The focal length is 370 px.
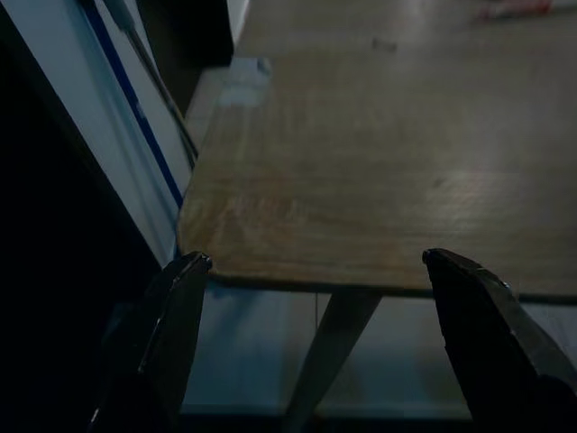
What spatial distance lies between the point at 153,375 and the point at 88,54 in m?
0.642

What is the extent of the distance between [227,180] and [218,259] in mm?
47

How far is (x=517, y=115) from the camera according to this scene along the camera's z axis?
218 millimetres

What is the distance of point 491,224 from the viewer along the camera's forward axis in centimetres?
17.1

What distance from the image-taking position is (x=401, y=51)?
0.865 ft

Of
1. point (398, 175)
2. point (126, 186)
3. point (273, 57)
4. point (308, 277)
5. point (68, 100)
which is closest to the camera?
point (308, 277)

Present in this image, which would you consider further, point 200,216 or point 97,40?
point 97,40

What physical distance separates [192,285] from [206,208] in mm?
90

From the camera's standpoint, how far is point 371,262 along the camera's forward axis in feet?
0.518

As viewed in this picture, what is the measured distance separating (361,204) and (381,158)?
1.39 inches

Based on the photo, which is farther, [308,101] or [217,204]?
[308,101]

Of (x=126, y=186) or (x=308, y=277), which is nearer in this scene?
(x=308, y=277)

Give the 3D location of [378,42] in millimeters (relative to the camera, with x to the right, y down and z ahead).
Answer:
(64, -126, 272)

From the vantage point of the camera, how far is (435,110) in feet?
0.731

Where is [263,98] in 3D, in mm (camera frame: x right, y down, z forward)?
(-17, -71, 227)

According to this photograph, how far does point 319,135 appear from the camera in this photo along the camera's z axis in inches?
8.22

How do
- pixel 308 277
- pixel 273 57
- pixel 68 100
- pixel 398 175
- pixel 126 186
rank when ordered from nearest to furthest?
1. pixel 308 277
2. pixel 398 175
3. pixel 273 57
4. pixel 68 100
5. pixel 126 186

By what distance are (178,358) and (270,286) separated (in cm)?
7.7

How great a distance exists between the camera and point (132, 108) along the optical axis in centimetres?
71.0

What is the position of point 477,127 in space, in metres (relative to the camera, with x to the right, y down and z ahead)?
(0.107, -0.050, 0.213)

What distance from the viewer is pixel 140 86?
0.735m

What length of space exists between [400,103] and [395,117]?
0.051 feet

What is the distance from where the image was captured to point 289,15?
0.974 ft
